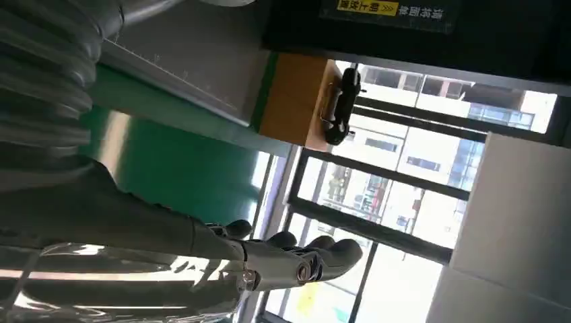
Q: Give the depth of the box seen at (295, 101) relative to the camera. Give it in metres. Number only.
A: 0.62
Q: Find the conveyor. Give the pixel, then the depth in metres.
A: (202, 50), 0.38 m
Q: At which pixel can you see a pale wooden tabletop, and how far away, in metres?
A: no pale wooden tabletop in view
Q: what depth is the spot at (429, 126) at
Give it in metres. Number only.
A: 2.61
